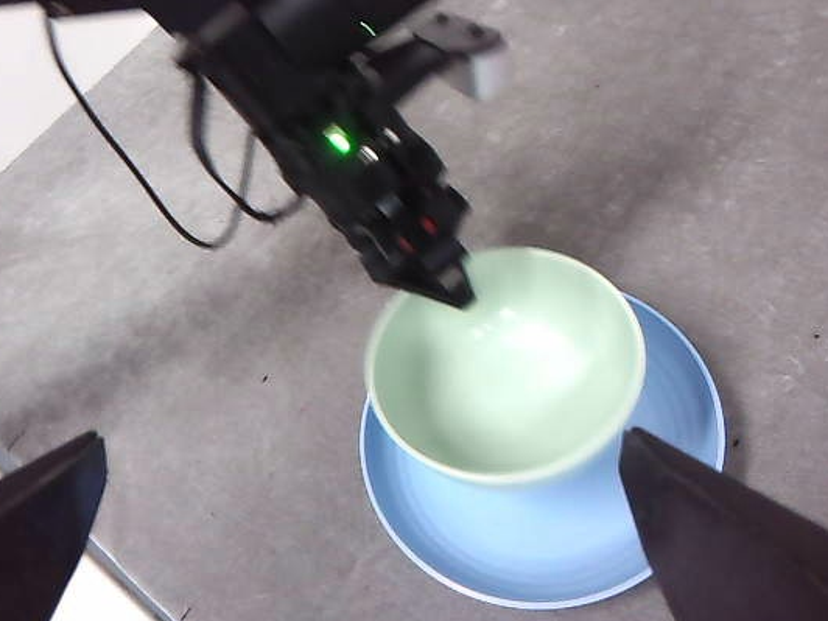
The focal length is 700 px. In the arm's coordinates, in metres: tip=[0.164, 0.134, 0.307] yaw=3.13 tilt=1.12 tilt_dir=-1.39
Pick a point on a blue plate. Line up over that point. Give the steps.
Blue plate: at (553, 543)
Going straight down, the gripper lands: below the image
Offset right in the image ≈ 0.001 m
Offset up in the image ≈ 0.085 m
Image right, in the arm's axes = (cos(yaw), sin(yaw)) = (cos(3.13), sin(3.13)) = (-1.000, 0.012)
Image up, in the arm's axes = (-sin(yaw), cos(yaw)) = (-0.012, -1.000)
Move = offset right · image right + offset up · image up = 0.001 · (-1.000, 0.012) + 0.085 · (-0.012, -1.000) = (-0.002, -0.085) m
Target = tip + move = (0.164, 0.134) + (-0.002, -0.085) = (0.162, 0.049) m
Distance to move = √((-0.002)² + (-0.085)²) = 0.085 m
Lined up before the move (within 0.02 m)? 0.085 ≥ 0.02, so no
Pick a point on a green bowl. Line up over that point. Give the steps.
Green bowl: at (508, 388)
Going straight down, the gripper lands: below the image
Offset right in the image ≈ -0.004 m
Offset up in the image ≈ 0.149 m
Image right, in the arm's axes = (cos(yaw), sin(yaw)) = (cos(3.13), sin(3.13)) = (-1.000, 0.012)
Image up, in the arm's axes = (-sin(yaw), cos(yaw)) = (-0.012, -1.000)
Move = offset right · image right + offset up · image up = -0.004 · (-1.000, 0.012) + 0.149 · (-0.012, -1.000) = (0.002, -0.149) m
Target = tip + move = (0.164, 0.134) + (0.002, -0.149) = (0.166, -0.015) m
Distance to move = √(0.002² + (-0.149)²) = 0.149 m
Lined up before the move (within 0.02 m)? 0.149 ≥ 0.02, so no
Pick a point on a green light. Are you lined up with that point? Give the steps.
Green light: at (335, 134)
Going straight down, the gripper lands: below the image
Offset right in the image ≈ -0.040 m
Offset up in the image ≈ 0.189 m
Image right, in the arm's axes = (cos(yaw), sin(yaw)) = (cos(3.13), sin(3.13)) = (-1.000, 0.012)
Image up, in the arm's axes = (-sin(yaw), cos(yaw)) = (-0.012, -1.000)
Move = offset right · image right + offset up · image up = -0.040 · (-1.000, 0.012) + 0.189 · (-0.012, -1.000) = (0.038, -0.189) m
Target = tip + move = (0.164, 0.134) + (0.038, -0.189) = (0.202, -0.055) m
Distance to move = √(0.038² + (-0.189)²) = 0.193 m
Lined up (within 0.02 m)? 0.193 ≥ 0.02, so no
